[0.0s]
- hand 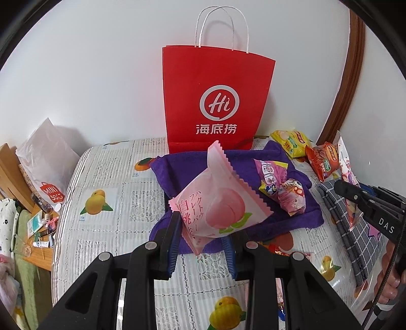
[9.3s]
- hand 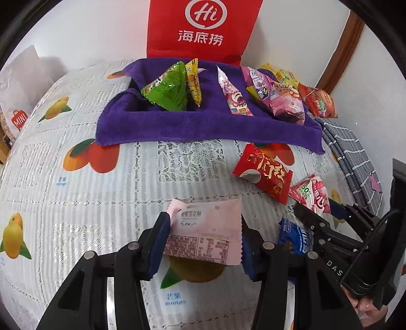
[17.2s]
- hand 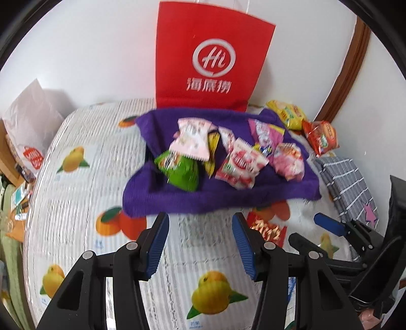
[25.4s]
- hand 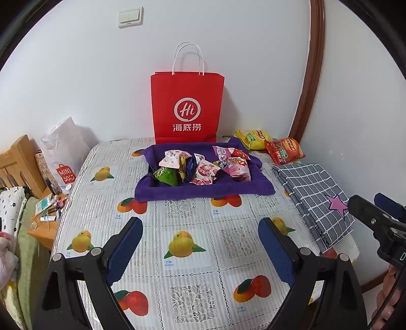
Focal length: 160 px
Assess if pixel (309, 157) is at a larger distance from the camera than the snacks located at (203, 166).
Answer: Yes
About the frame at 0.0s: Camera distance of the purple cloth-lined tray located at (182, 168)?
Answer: 358 mm
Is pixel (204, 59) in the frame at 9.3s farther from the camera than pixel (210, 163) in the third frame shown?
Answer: Yes
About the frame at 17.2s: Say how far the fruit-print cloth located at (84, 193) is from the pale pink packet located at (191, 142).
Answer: 200 mm
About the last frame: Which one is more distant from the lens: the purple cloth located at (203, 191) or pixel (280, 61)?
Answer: Pixel (280, 61)
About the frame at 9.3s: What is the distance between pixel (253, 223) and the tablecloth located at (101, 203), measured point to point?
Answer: 156 mm
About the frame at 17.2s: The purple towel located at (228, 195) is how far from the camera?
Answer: 215 mm
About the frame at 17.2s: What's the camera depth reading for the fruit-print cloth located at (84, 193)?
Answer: 210 mm
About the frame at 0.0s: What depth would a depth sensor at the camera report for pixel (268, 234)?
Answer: 256 mm
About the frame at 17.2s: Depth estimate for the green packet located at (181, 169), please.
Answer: 198 mm
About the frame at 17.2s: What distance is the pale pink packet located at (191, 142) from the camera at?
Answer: 207 mm
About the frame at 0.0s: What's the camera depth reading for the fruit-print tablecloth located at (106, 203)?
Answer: 296 mm
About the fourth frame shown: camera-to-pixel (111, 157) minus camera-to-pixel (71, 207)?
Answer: 178 mm
